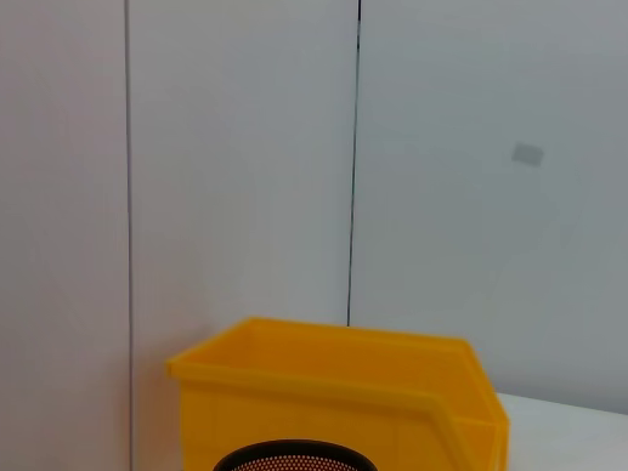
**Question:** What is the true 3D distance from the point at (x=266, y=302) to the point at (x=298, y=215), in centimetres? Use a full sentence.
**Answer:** The direct distance between the point at (x=266, y=302) and the point at (x=298, y=215) works out to 10.2 cm.

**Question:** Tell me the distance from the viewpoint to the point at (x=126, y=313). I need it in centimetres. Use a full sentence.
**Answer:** Looking through the camera, the point at (x=126, y=313) is about 51.7 cm away.

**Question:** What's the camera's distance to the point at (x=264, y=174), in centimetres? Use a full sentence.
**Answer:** From the viewpoint of this photo, the point at (x=264, y=174) is 68.1 cm away.

